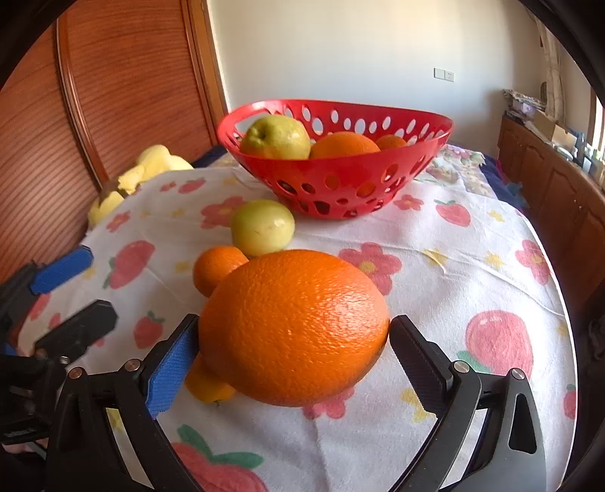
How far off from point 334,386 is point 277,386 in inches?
0.87

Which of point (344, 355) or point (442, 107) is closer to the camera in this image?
point (344, 355)

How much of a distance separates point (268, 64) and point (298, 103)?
186.7 centimetres

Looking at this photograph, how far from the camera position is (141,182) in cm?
56.0

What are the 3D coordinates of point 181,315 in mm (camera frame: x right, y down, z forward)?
(-95, 54, 171)

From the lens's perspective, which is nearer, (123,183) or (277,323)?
(277,323)

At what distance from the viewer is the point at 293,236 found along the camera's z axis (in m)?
0.223

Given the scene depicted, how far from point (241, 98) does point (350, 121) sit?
2.061 m

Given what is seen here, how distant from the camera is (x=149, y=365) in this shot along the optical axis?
0.215 ft

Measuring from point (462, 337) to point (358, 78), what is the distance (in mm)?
1979

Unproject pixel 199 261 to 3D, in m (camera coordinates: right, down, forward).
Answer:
(-0.070, 0.008, 0.158)

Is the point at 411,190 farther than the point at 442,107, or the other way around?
the point at 442,107

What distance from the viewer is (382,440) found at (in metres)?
0.093

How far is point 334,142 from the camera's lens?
195mm

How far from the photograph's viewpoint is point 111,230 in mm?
287

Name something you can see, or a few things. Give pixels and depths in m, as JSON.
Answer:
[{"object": "large round orange", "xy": [294, 327], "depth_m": 0.078}, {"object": "red perforated plastic basket", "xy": [337, 178], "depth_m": 0.156}, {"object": "flowered tablecloth", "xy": [435, 242], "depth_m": 0.197}]

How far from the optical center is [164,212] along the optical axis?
11.63 inches

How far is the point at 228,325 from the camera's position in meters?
0.081
